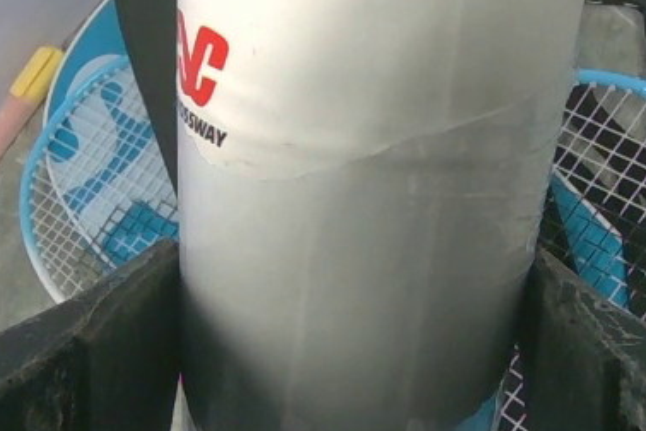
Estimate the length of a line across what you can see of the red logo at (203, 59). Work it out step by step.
Real size ≈ 1.1 cm
Endpoints: (203, 26), (203, 106)
Size in pixels = 106 − 26 = 80 px
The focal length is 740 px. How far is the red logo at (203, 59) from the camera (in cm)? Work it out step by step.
Depth = focal length × real size ÷ size in pixels = 740 × 1.1 ÷ 80 = 10.2 cm
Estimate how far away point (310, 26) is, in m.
0.09
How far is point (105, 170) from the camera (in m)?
0.46
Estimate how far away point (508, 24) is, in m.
0.09
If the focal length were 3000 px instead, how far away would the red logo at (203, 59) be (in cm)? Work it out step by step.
Depth = focal length × real size ÷ size in pixels = 3000 × 1.1 ÷ 80 = 41.3 cm
